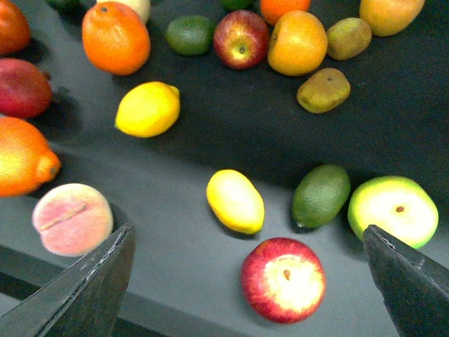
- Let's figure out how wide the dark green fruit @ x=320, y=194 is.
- About 54 mm
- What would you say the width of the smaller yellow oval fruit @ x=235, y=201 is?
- About 57 mm
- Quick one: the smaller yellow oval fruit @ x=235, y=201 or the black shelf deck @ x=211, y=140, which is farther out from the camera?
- The black shelf deck
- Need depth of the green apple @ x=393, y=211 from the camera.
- About 295 mm
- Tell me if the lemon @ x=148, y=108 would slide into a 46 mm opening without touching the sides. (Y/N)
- N
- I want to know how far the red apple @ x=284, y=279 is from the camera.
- About 269 mm
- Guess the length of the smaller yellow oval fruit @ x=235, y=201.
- About 86 mm
